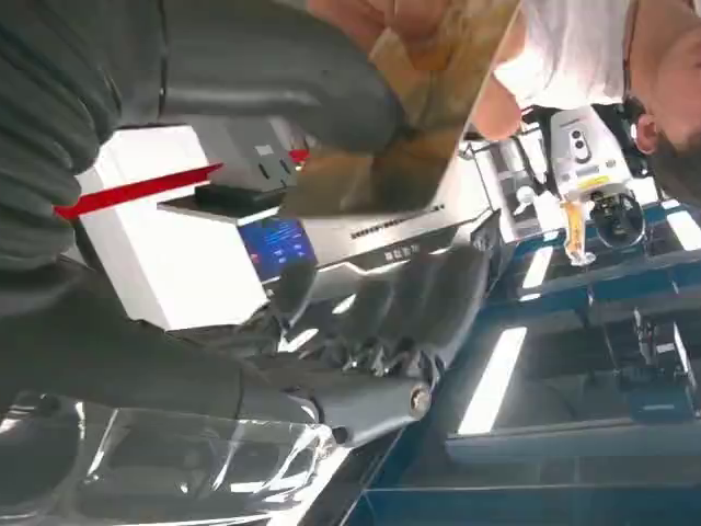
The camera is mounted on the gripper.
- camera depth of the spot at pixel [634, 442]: 2.0 m
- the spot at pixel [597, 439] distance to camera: 2.1 m
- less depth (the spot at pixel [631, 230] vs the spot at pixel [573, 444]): the spot at pixel [631, 230]
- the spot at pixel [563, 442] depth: 2.2 m
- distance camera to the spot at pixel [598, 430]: 2.1 m
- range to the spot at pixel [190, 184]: 1.5 m
